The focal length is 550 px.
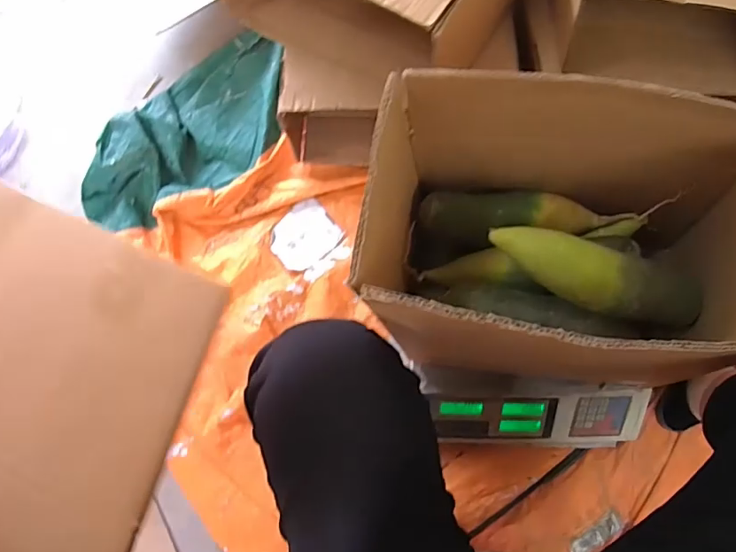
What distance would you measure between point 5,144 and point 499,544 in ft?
4.49

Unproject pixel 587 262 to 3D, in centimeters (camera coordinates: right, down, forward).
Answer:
(19.5, -1.0, 45.8)

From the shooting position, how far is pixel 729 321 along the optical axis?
45.1 centimetres

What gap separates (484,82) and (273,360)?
27.5cm

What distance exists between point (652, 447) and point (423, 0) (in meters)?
0.69

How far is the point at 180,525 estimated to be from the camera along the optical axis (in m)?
0.81

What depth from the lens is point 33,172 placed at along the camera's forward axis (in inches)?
42.53

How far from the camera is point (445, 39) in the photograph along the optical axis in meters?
0.53

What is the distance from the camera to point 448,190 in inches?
22.33

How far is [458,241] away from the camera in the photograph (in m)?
0.57

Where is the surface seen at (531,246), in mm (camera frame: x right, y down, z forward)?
(142, -24, 460)

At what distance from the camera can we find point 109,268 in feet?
1.49

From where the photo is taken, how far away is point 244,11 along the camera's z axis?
2.462 ft

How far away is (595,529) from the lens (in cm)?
69.7

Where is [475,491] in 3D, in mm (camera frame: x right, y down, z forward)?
(160, 313, 742)

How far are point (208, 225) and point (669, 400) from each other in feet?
2.64
